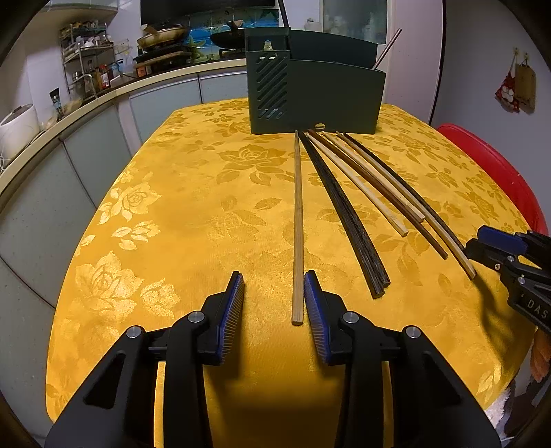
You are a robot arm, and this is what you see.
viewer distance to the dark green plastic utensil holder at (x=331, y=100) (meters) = 0.262
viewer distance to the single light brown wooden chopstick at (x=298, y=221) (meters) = 0.167
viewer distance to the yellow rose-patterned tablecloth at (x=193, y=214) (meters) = 0.176
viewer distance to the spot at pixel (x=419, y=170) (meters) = 0.233
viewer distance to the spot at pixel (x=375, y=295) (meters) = 0.119
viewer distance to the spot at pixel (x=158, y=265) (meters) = 0.138
